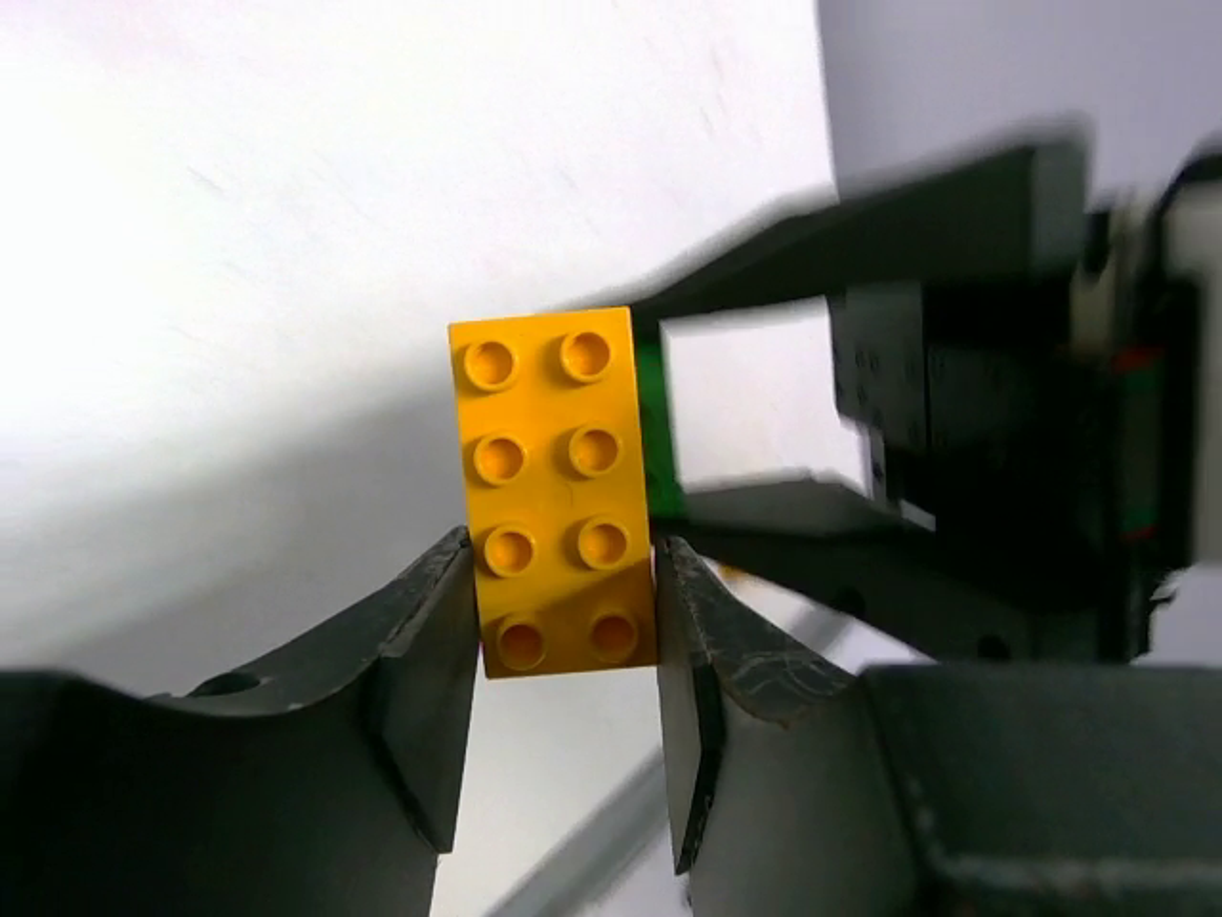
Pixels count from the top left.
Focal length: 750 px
Estimate the physical length of the yellow-orange lego at [545, 383] from the picture. Measure in inches.
=> 2.6
Edge to edge, how wide is the yellow-orange lego at [545, 383] in inches?
=> 1.3
Estimate the true distance between the green lego at [663, 491] and the yellow-orange lego at [545, 383]. Measure in inches.
=> 2.5
What's the camera depth reading for the green lego at [663, 491] in inches?
=> 7.5
Work out how far the yellow-orange lego at [545, 383] is from the camera's viewpoint. Measure in inches.
=> 5.3
